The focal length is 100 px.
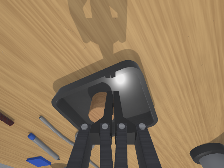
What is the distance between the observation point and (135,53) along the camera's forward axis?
0.145m

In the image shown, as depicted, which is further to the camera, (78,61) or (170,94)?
(170,94)

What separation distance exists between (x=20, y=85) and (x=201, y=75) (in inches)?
11.68

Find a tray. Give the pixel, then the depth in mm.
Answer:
[121, 83], 169 mm

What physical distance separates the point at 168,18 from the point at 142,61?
5.8cm

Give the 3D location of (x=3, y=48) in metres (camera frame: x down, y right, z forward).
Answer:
(-0.049, -0.147, 0.141)

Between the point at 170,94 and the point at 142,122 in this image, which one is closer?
the point at 170,94

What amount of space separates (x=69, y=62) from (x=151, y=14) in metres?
0.122

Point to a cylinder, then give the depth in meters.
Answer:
(98, 106), 0.149 meters

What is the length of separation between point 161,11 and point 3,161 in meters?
0.578

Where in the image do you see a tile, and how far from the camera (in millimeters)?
(39,161), 327 millimeters

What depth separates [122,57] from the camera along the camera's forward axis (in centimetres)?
14.8

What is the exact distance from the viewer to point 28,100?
0.634ft

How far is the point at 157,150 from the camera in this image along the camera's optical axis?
0.303 meters

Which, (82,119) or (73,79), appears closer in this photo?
(73,79)

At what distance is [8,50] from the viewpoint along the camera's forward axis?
14.2 cm

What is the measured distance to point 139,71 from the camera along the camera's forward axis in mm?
133

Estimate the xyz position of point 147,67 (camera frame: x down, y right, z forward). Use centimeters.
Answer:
(-2.5, 5.4, 15.6)

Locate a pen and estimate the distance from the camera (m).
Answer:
(43, 146), 0.271 m

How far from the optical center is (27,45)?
139mm

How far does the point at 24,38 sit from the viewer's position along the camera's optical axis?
13.4cm
